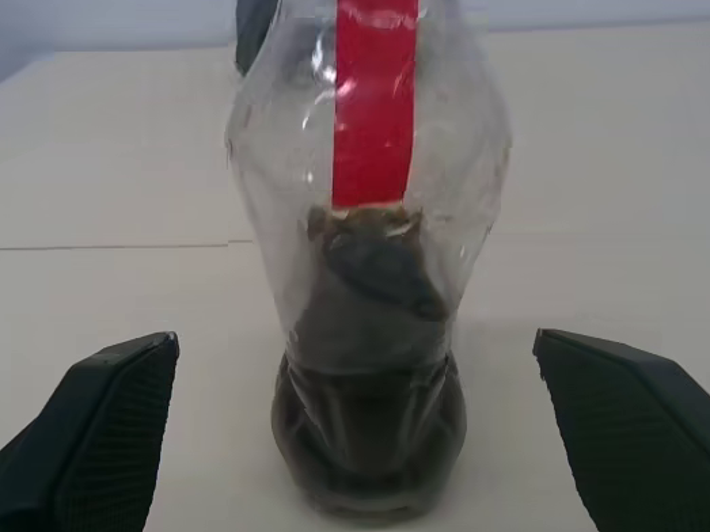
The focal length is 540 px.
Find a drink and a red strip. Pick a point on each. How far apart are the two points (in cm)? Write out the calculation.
Drink: at (367, 407), depth ≈ 11.8 cm
Red strip: at (372, 82), depth ≈ 8.3 cm
Difference across the image ≈ 5.8 cm
Depth difference = 11.8 - 8.3 = 3.5 cm
Distance = √(difference across the image² + depth difference²) = √(5.8² + 3.5²) = 6.8 cm
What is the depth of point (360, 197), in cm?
9.0
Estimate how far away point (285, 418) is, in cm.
14.5
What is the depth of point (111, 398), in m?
0.070
